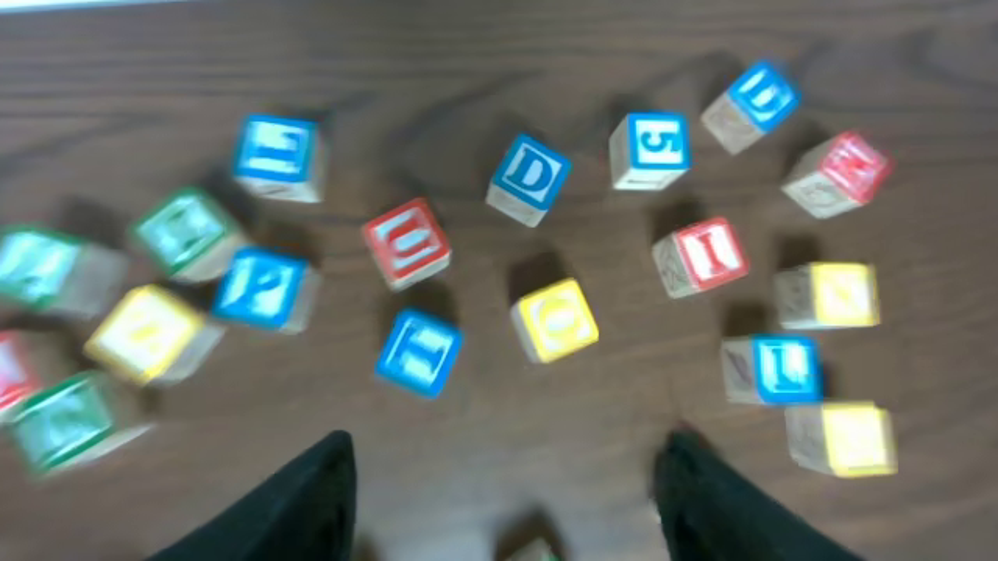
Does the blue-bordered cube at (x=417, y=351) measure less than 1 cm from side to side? No
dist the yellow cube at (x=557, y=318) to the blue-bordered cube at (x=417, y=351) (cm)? 6.5 cm
